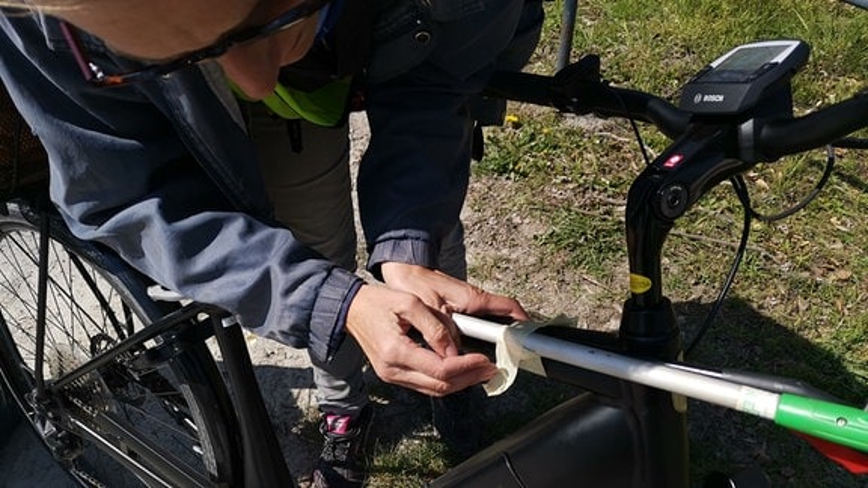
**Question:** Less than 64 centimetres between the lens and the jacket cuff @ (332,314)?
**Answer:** no

